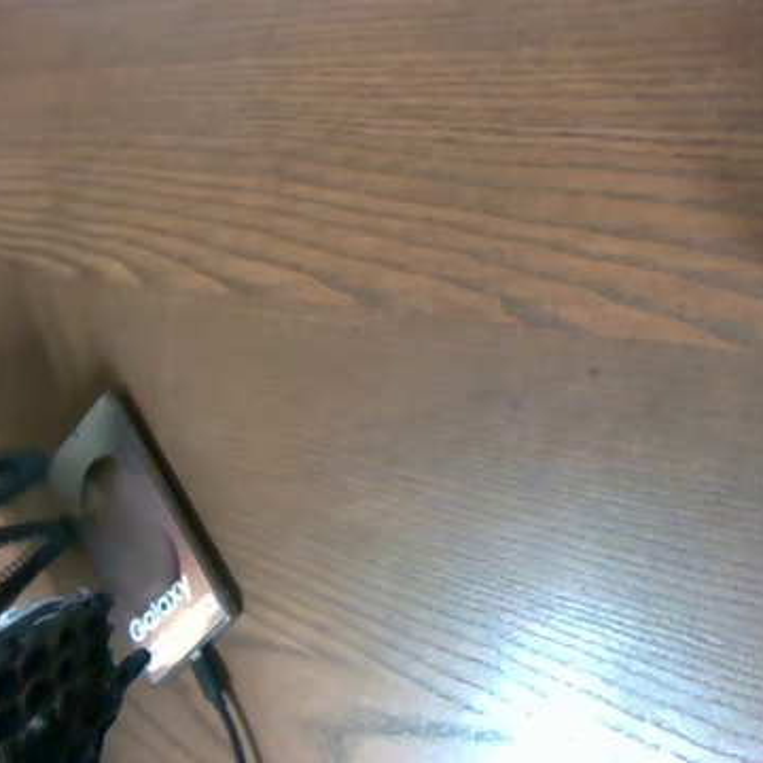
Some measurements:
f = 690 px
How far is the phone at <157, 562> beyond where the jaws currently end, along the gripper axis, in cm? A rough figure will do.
24 cm.
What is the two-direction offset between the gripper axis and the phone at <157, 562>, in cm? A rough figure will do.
16 cm left and 19 cm down.
